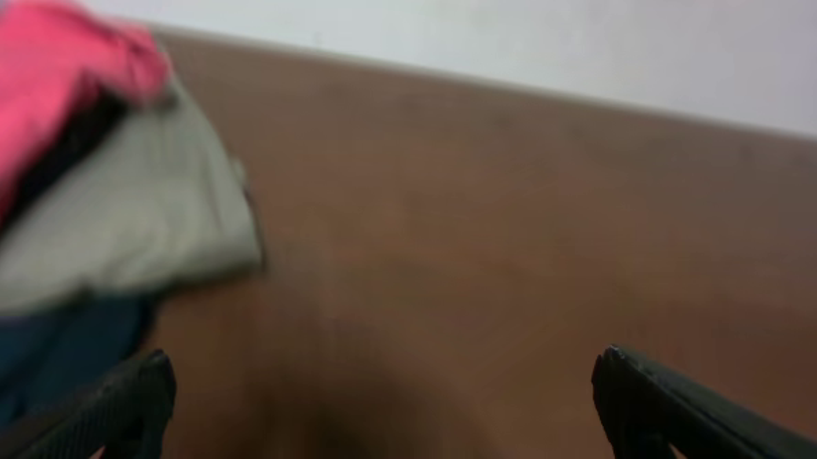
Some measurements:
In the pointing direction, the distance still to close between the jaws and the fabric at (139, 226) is 122 mm.
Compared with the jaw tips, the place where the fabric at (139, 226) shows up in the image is higher.
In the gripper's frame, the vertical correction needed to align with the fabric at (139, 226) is 30 mm down.
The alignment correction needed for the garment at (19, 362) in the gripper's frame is 153 mm to the left and 66 mm down.
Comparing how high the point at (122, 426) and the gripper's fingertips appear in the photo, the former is lower.
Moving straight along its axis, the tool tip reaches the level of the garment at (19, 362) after 68 mm.
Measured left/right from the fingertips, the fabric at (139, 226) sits 121 mm to the left.
